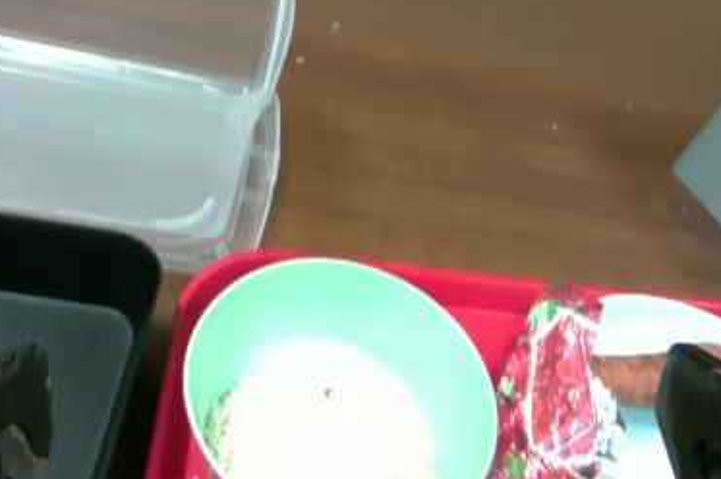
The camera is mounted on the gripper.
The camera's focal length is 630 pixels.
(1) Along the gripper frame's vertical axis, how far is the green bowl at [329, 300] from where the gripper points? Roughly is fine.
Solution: The gripper should go 4 in down.
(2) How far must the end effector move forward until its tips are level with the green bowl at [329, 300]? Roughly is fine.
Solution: 6 in or so.
